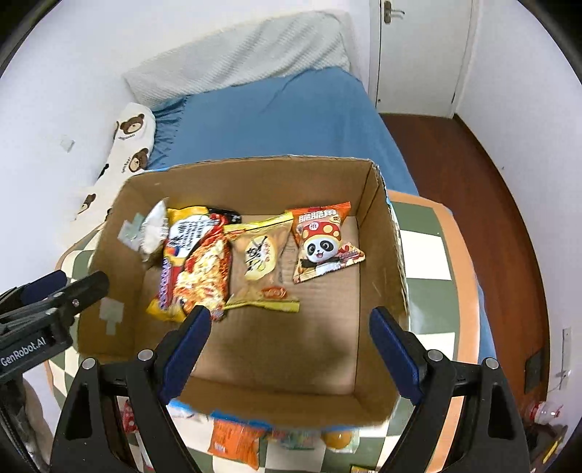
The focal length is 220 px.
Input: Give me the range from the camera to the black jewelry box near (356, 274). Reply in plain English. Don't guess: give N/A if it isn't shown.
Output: N/A
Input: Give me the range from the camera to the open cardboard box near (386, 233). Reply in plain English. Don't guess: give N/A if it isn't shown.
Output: It's roughly 20.1 cm from the lens.
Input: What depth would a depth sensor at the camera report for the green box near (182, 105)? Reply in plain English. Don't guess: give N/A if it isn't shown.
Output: N/A
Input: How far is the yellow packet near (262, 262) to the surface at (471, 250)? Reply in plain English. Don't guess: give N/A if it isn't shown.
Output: 137.4 cm or so.
